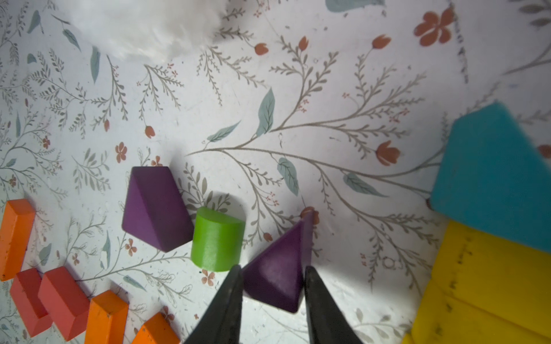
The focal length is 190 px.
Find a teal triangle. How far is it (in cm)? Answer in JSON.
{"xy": [492, 176], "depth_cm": 6.5}
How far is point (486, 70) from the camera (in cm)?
8.8
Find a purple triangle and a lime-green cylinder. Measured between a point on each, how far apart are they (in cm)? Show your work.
Purple triangle: at (277, 262), depth ≈ 9.6 cm
Lime-green cylinder: at (217, 238), depth ≈ 12.0 cm
Gap across the image ≈ 3.7 cm
Depth gap = 12.0 − 9.6 = 2.4 cm
Distance = √(gap across the image² + depth gap²) = √(3.7² + 2.4²) = 4.4 cm
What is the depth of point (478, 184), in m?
0.07
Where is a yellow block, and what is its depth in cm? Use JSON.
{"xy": [482, 283], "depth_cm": 7.7}
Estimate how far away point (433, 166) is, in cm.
9.5
